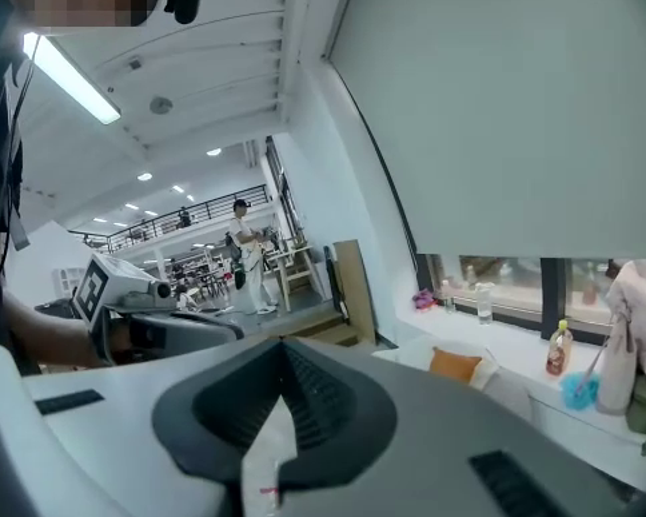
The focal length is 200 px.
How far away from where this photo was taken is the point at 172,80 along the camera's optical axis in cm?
122.5

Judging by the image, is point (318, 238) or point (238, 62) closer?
point (238, 62)

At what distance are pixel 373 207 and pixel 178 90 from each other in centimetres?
236.6

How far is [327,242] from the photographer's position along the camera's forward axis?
275.1 centimetres

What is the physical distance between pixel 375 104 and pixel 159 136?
9.064 ft

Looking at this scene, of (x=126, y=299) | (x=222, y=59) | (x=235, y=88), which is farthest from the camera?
(x=235, y=88)

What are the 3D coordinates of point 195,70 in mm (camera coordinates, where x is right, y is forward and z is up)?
(-1199, 1248, 1889)

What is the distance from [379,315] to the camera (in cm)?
191.3

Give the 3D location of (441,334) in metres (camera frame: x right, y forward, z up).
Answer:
(0.719, 1.144, -0.461)

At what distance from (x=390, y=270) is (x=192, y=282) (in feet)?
12.064

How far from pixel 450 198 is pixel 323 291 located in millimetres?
2122

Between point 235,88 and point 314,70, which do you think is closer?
point 314,70

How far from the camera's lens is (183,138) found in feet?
7.003

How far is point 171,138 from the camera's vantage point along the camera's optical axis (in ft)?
6.815

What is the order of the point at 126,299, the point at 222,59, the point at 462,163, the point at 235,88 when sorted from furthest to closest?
1. the point at 235,88
2. the point at 222,59
3. the point at 462,163
4. the point at 126,299

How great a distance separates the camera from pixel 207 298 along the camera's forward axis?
355.6cm

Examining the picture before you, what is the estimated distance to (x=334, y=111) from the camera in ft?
4.715

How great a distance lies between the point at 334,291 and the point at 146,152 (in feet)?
11.090

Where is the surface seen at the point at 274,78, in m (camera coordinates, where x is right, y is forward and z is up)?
(-0.506, 1.841, 2.181)

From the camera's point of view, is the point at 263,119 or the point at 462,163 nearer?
the point at 462,163

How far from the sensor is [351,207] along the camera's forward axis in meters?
1.730

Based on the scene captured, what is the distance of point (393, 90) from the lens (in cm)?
103.6

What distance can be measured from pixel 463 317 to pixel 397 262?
1.989 feet
